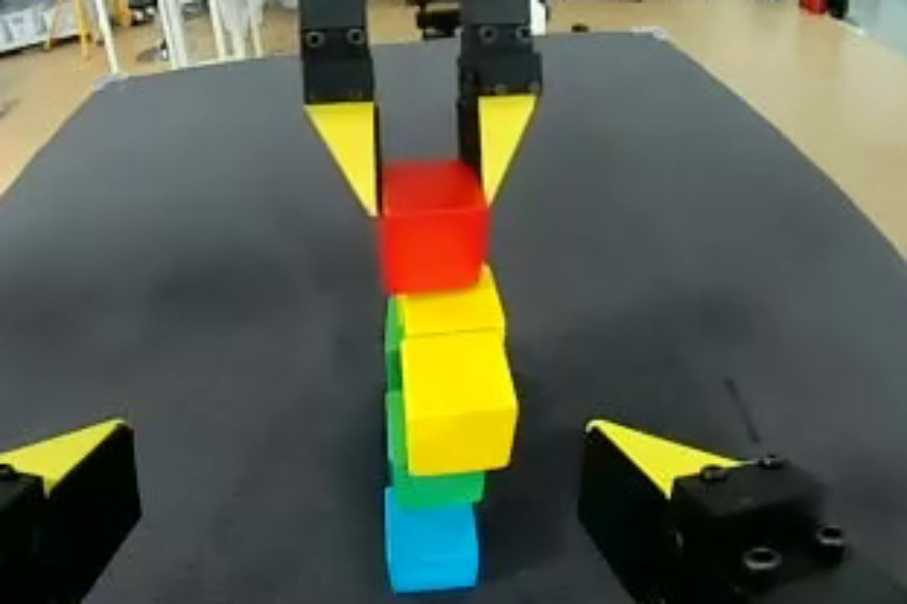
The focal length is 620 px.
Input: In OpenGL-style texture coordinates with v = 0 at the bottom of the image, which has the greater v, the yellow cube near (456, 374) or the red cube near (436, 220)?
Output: The red cube
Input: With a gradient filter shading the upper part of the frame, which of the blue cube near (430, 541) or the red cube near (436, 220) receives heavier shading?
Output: The red cube
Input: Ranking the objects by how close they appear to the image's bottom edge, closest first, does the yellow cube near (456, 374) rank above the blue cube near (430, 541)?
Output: No
